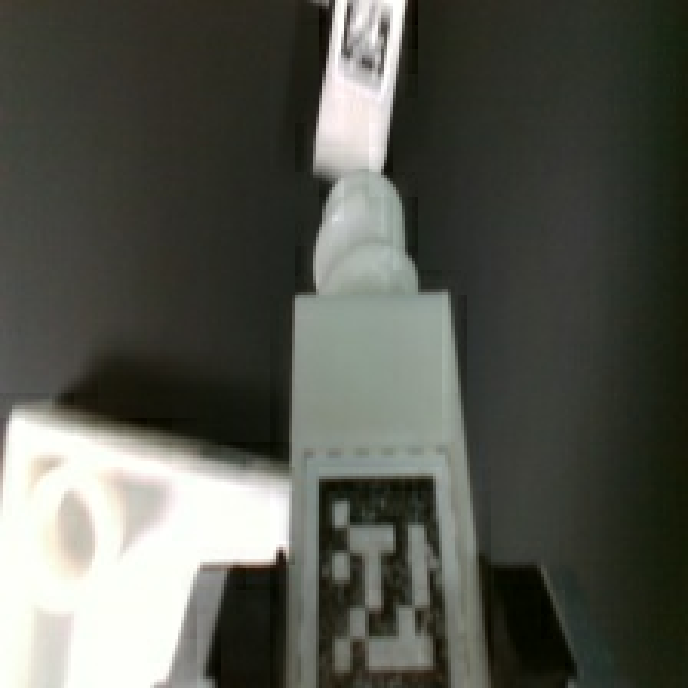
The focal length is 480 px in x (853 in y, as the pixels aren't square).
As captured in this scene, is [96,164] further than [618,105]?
No

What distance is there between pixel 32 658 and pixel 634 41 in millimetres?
349

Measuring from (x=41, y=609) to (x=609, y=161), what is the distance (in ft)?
1.002

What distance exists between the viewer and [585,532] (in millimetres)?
246

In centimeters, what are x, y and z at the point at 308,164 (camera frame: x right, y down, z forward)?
(-2.0, -4.9, 24.3)

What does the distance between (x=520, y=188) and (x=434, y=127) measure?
1.94 inches

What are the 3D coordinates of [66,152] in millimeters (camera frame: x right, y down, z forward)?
(-133, -49, 229)

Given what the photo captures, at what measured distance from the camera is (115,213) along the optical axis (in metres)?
0.230

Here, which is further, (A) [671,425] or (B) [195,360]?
(A) [671,425]

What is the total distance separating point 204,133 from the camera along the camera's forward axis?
23.8 cm

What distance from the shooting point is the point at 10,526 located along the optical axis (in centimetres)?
21.2

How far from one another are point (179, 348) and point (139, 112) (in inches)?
2.67

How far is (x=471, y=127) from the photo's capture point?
25.6 centimetres

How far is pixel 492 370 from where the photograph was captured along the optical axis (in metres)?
0.246

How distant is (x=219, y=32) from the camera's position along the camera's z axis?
24.3cm

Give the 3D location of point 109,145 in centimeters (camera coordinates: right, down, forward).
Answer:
(-11.4, -5.2, 23.2)

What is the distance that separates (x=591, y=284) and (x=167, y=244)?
0.216m

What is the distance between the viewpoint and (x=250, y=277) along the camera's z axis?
0.235 metres

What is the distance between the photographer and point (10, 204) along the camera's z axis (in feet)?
0.737

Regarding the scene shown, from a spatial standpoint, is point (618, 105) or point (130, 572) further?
point (618, 105)

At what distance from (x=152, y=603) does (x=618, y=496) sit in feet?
0.753
